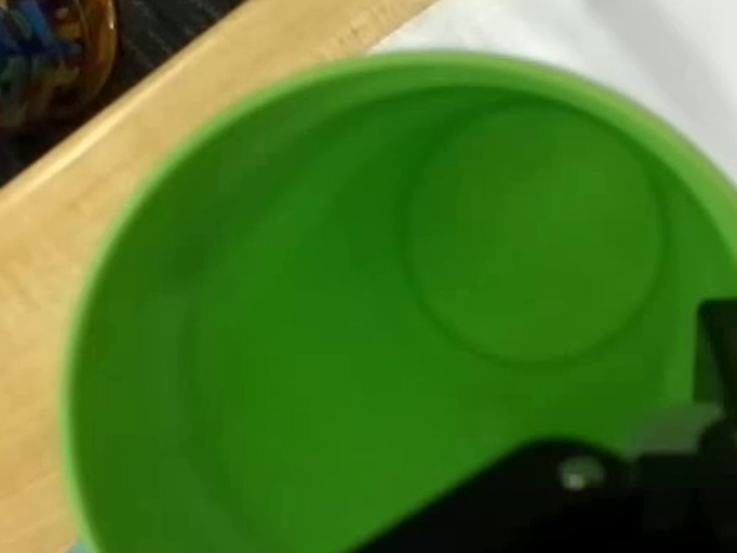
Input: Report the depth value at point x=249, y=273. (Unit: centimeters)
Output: 20.9 centimeters.
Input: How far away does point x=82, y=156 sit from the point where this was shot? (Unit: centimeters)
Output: 45.4 centimeters.
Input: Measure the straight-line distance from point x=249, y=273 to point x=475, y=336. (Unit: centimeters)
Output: 5.6 centimeters.
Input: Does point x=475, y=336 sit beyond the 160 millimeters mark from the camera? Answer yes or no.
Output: Yes.
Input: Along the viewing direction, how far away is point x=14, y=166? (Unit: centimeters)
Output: 154.8 centimeters.
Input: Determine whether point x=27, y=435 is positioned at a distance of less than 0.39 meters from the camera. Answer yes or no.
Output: No.
